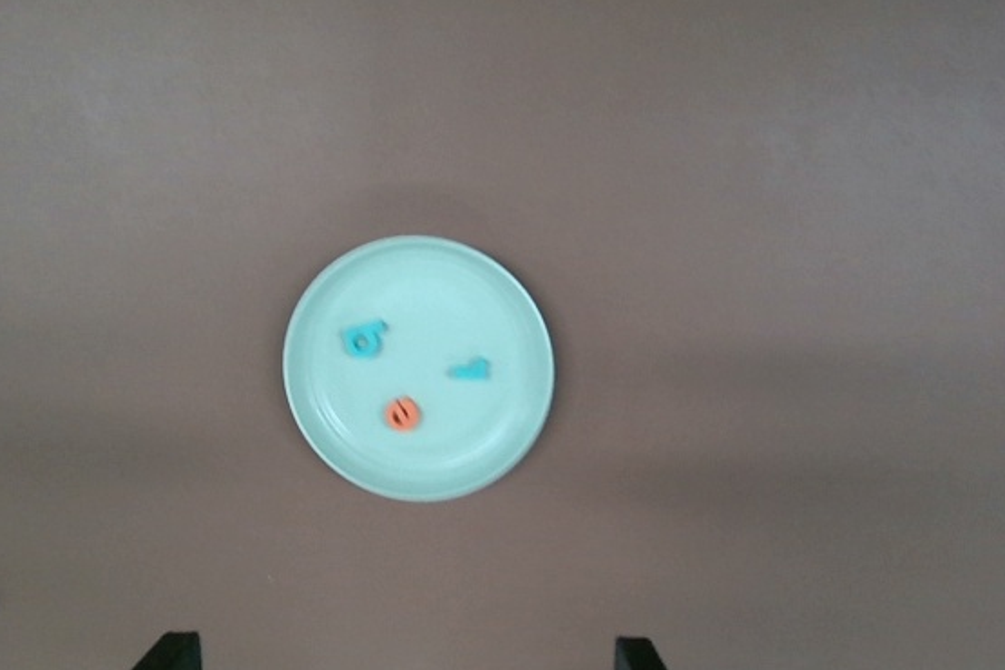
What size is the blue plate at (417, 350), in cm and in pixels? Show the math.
Physical size ≈ 19.9 cm
Opposite edges: (283, 369), (553, 369)
Size in pixels = 553 - 283 = 270 px
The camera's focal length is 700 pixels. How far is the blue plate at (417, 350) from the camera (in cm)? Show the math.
Distance = focal length · physical size / size in pixels = 700 · 19.9 / 270 = 51.6 cm
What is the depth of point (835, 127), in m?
0.487
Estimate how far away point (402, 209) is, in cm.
51.3
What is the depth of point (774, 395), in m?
0.535
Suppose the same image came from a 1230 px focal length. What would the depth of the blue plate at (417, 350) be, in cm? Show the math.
Distance = focal length · physical size / size in pixels = 1230 · 19.9 / 270 = 90.7 cm
